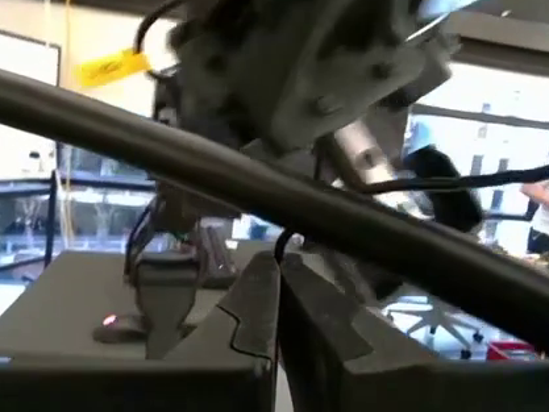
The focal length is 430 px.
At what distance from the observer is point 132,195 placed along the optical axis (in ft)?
10.286

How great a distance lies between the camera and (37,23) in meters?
2.738

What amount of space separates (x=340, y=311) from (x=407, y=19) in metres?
0.081

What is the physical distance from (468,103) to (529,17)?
760 millimetres

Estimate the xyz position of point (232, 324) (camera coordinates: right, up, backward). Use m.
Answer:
(-0.007, -0.019, -0.067)

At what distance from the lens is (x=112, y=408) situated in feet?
0.113

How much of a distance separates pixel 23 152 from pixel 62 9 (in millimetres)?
1037

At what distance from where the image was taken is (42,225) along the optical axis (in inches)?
114.36

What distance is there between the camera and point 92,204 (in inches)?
120.86

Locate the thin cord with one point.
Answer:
[281,246]

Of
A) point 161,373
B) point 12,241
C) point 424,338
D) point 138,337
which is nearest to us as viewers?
point 161,373

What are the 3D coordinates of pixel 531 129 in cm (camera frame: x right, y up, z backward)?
(214.3, 64.4, -372.8)

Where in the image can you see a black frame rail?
[71,125]

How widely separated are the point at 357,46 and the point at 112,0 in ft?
10.737

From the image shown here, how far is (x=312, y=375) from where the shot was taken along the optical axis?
73 millimetres

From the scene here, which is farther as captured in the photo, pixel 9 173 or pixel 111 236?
pixel 111 236

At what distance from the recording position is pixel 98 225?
310.4 cm

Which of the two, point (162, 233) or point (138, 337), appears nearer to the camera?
point (162, 233)

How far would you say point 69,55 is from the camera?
9.298ft
